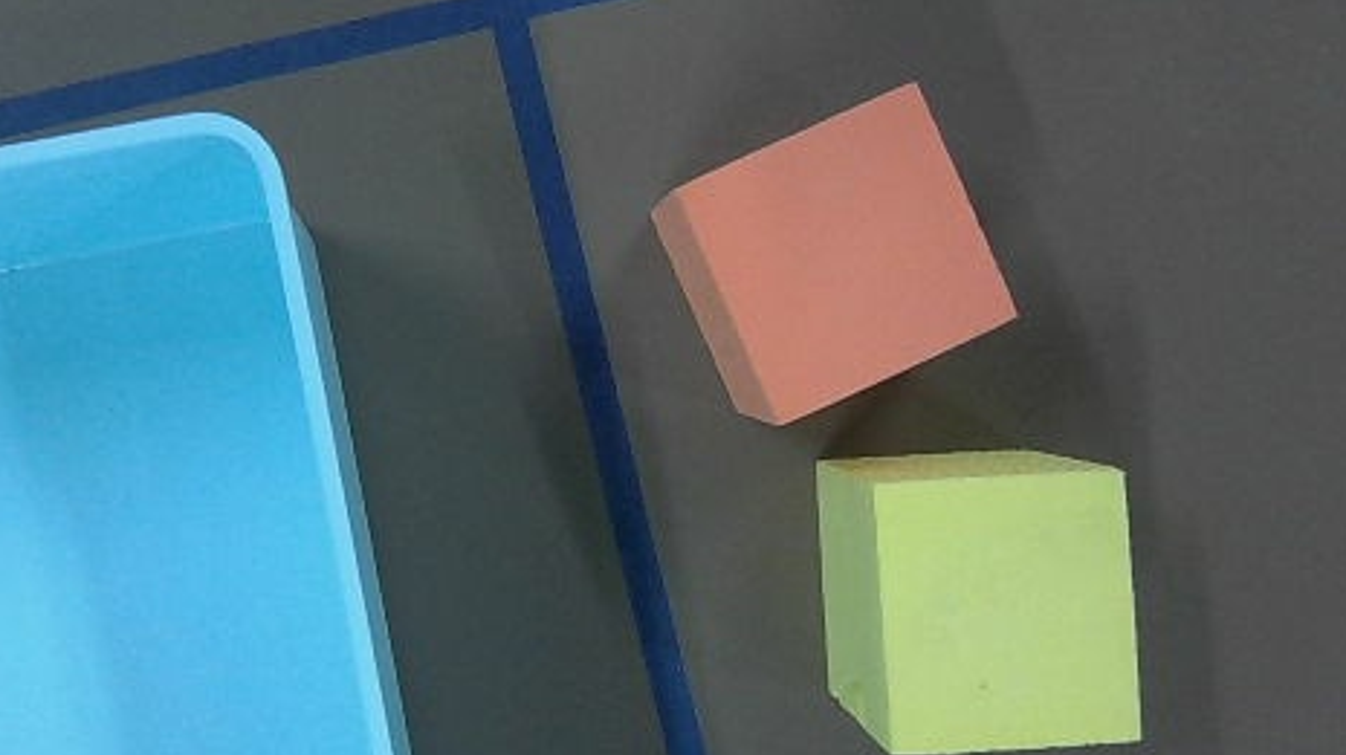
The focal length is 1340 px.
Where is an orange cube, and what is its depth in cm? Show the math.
Location: (837, 250)
Edges: (779, 139), (887, 379)
Size in pixels = √((887 − 779)² + (379 − 139)²) = 263 px
True size ≈ 6.2 cm
Distance = focal length × true size / size in pixels = 1340 × 6.2 / 263 = 31.6 cm
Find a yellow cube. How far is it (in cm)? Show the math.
Location: (979, 600)
Edges: (824, 611), (1133, 594)
Size in pixels = √((1133 − 824)² + (611 − 594)²) = 309 px
True size ≈ 7.9 cm
Distance = focal length × true size / size in pixels = 1340 × 7.9 / 309 = 34.3 cm
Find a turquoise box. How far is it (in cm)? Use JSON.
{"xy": [1, 574], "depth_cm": 35.6}
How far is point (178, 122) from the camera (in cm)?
25.7
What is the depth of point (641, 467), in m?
0.37
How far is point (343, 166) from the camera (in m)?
0.37
